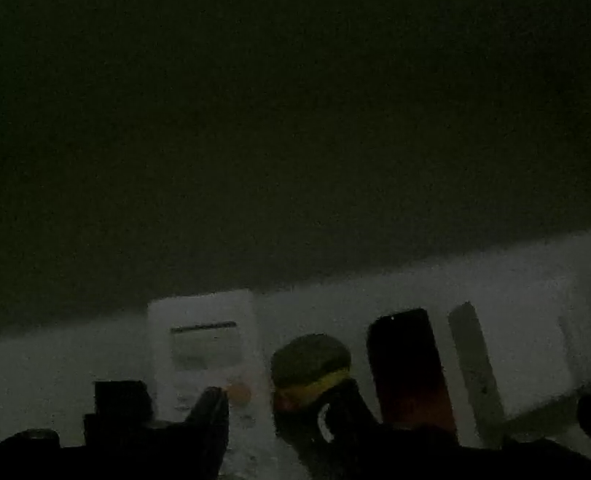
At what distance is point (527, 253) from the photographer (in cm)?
25.0

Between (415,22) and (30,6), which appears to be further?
(415,22)

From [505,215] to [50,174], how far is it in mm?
221

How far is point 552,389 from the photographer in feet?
0.683

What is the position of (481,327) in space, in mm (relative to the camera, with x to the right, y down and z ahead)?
(77, 36, 215)

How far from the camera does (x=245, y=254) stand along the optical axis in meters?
0.236

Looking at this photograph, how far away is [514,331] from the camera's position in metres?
0.214

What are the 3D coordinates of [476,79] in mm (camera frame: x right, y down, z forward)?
(95, -85, 266)

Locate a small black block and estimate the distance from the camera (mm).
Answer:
(121, 398), 204 mm

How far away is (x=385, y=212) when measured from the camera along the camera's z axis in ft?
0.817

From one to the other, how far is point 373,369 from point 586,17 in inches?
7.71

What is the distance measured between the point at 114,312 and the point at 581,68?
0.271 meters

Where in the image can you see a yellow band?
(312,373)

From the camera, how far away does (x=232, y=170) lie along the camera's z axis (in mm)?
248

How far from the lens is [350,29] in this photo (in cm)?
21.1

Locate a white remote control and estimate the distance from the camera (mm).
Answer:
[208,351], 213 mm

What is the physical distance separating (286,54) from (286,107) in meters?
0.043

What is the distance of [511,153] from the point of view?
26.7 cm

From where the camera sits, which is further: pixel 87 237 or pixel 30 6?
pixel 87 237
